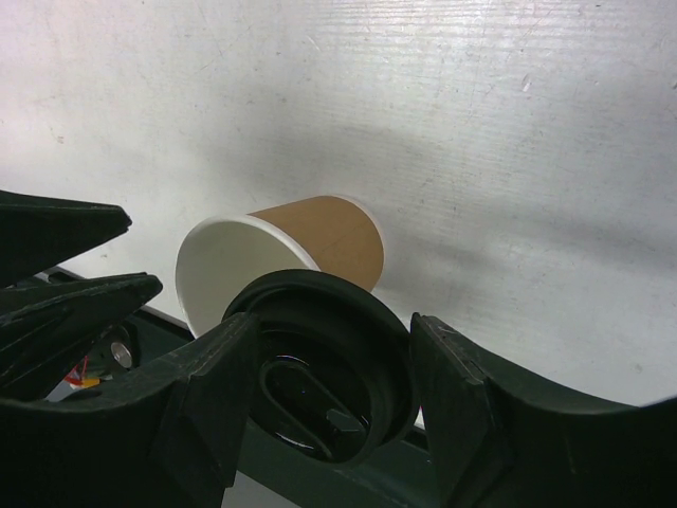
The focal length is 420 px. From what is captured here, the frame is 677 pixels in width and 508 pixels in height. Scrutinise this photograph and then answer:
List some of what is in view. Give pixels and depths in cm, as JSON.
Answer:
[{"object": "cup", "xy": [334, 236], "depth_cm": 19.1}, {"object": "lid", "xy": [328, 372], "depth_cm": 14.5}]

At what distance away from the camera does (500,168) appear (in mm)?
200

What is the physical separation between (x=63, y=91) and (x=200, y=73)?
14.9 cm

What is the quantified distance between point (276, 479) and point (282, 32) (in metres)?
0.366

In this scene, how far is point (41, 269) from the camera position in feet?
0.591

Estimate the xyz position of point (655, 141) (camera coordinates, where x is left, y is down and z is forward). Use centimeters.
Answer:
(-13.1, -4.6, 16.9)

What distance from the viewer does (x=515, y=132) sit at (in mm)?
192

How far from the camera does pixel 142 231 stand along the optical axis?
34.5 cm

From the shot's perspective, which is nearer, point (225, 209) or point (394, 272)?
point (394, 272)

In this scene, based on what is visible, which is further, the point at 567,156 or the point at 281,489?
the point at 281,489

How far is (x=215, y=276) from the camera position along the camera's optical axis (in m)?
0.198

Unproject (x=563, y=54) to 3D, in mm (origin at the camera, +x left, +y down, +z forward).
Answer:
(-96, -84, 174)

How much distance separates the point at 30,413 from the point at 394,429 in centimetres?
13.3

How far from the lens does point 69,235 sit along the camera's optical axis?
6.95 inches

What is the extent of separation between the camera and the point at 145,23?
26.9cm

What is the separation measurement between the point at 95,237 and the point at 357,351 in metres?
0.130

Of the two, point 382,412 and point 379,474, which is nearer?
point 382,412

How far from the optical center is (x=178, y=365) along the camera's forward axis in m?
0.091
